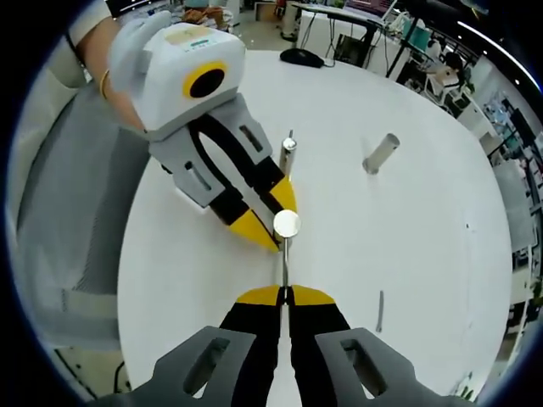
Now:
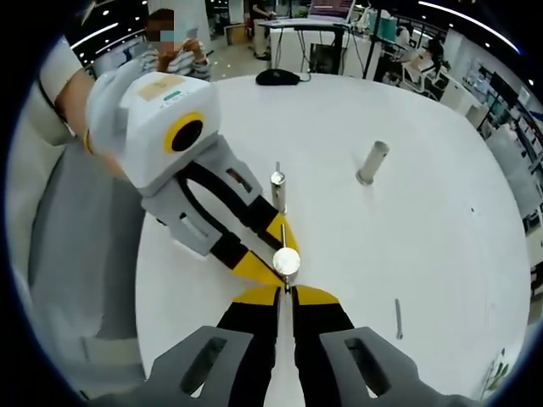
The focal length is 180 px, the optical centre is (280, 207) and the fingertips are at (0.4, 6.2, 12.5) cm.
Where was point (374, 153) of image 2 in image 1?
[385, 144]
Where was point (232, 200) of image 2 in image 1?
[241, 158]
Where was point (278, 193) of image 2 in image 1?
[287, 158]
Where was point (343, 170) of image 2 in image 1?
[350, 156]
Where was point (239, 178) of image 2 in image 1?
[251, 137]
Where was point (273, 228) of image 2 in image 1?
[277, 191]
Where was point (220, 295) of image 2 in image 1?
[212, 252]
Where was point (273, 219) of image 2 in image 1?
[278, 182]
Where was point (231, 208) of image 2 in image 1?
[237, 166]
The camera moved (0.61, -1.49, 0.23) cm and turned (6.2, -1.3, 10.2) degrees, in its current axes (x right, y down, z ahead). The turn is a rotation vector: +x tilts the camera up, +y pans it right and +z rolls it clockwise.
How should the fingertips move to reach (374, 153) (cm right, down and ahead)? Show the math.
In image 1: (385, 144)
Lens distortion: too large to triangulate
Estimated depth: about 18.3 cm
Right of the camera: about 11.1 cm
Down from the camera: about -6.2 cm
Offset = (right, down, depth) - fingertips = (11.1, -6.2, 18.3) - (0.4, 6.2, 12.5) = (10.7, -12.4, 5.8) cm
Would closing now pinch that exact spot? no
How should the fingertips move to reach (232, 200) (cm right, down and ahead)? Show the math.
In image 1: (241, 158)
Lens distortion: too large to triangulate
Estimated depth: about 14.2 cm
Right of the camera = (x - centre x) * depth / focal length = (232 - 280) * 14.2 / 180 = -3.8 cm
Down from the camera = (y - centre y) * depth / focal length = (200 - 207) * 14.2 / 180 = -0.6 cm
Offset = (right, down, depth) - fingertips = (-3.8, -0.6, 14.2) - (0.4, 6.2, 12.5) = (-4.2, -6.8, 1.7) cm
Would closing now pinch that exact spot? no
